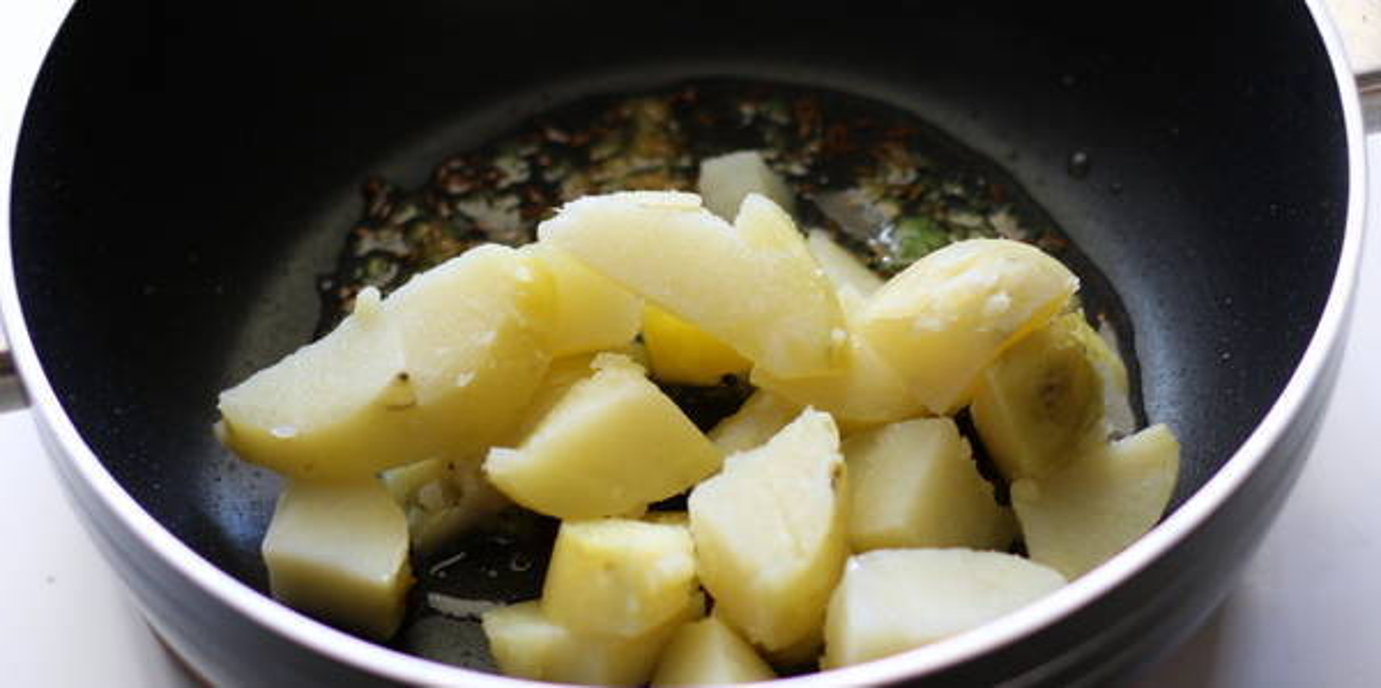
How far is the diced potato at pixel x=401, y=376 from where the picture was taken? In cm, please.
Roughly 34.3 centimetres.
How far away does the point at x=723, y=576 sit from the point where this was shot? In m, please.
0.327 metres, roughly.
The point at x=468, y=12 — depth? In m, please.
It's roughly 0.442 metres from the lens.
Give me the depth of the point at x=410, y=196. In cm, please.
43.0 centimetres from the camera.
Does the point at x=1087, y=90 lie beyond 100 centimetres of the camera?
No
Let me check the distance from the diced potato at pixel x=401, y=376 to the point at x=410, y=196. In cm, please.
It comes to 9.3 centimetres.
